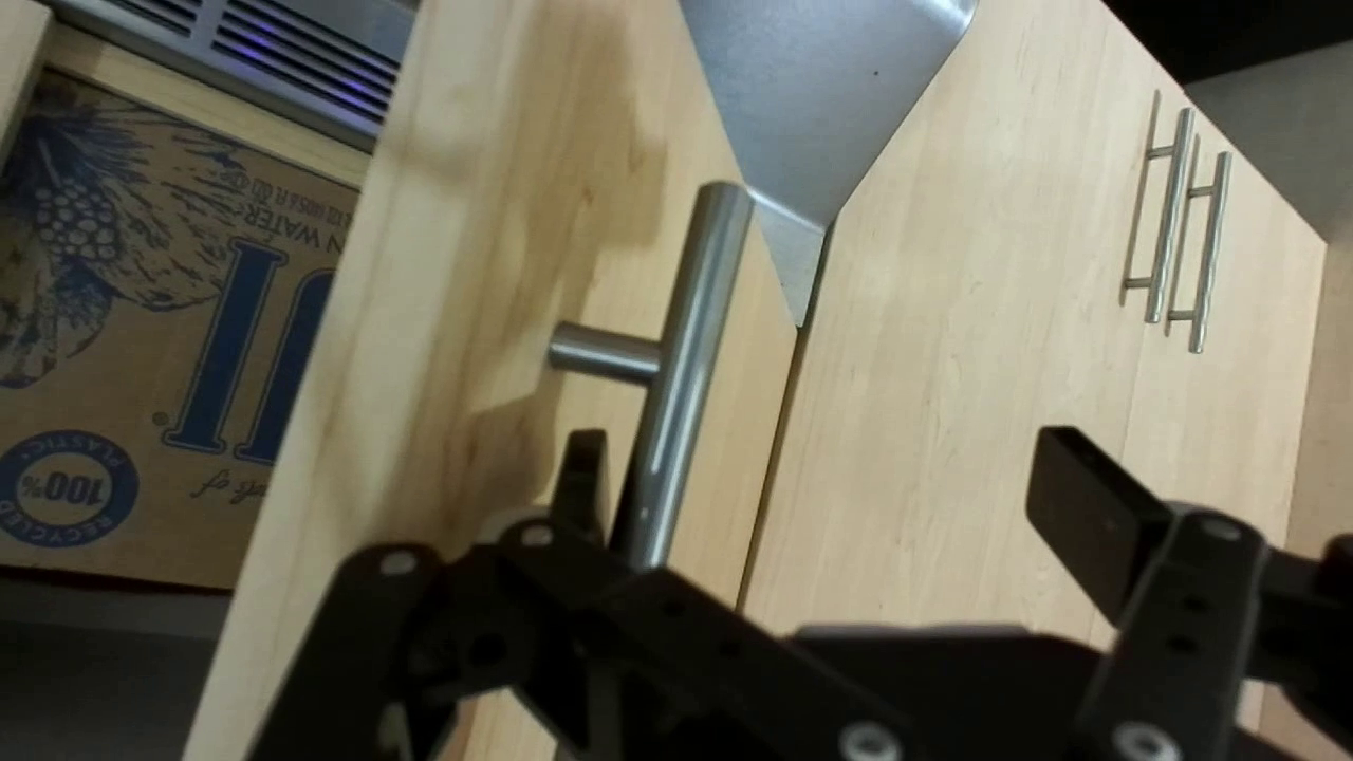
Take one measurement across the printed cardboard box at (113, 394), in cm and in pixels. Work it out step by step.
Actual span: about 17.9 cm
Edge pixels: (59, 571), (198, 125)
Span in pixels = sqrt((198 - 59)^2 + (571 - 125)^2) = 467 px
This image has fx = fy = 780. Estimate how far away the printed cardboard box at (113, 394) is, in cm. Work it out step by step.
Depth = focal length * actual span / span in pixels = 780 * 17.9 / 467 = 29.9 cm
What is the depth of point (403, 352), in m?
0.132
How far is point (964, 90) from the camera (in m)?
0.545
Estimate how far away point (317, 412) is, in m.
0.129
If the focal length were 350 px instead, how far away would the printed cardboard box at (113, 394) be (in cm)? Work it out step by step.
Depth = focal length * actual span / span in pixels = 350 * 17.9 / 467 = 13.4 cm
